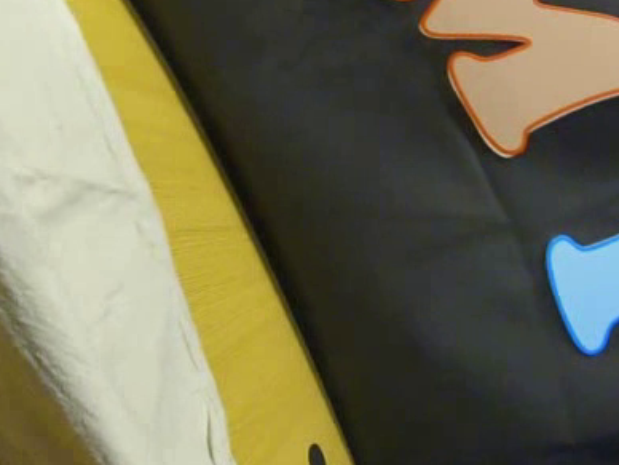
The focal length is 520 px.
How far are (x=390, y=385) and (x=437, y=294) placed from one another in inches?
6.23

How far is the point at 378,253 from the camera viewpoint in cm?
64.8

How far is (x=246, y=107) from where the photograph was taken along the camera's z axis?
67.7 cm

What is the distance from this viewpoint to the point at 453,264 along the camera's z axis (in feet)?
2.054

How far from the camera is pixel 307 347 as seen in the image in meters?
0.695

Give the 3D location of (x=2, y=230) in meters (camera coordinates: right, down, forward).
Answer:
(-0.069, -0.003, 0.102)

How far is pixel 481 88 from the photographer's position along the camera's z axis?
0.590 meters

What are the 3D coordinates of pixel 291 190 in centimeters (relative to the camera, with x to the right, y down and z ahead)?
(-2.3, -6.2, 67.5)

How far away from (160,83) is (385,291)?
42.1cm

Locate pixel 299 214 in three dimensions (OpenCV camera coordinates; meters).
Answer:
(-0.013, -0.026, 0.674)

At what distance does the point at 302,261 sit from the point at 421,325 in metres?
0.184

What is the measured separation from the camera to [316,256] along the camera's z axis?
26.48 inches

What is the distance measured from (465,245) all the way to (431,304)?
9.5 centimetres

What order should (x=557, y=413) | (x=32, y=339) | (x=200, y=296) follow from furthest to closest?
(x=557, y=413)
(x=200, y=296)
(x=32, y=339)

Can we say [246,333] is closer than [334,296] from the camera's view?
Yes

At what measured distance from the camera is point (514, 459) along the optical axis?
0.638 metres

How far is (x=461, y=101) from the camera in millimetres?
598

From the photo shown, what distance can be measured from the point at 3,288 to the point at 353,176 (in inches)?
22.40

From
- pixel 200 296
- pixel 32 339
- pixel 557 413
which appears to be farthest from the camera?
pixel 557 413

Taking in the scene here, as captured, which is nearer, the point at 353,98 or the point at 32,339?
the point at 32,339

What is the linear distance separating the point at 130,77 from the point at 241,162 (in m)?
0.205

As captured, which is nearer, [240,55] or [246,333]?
[246,333]

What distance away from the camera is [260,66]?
0.660m
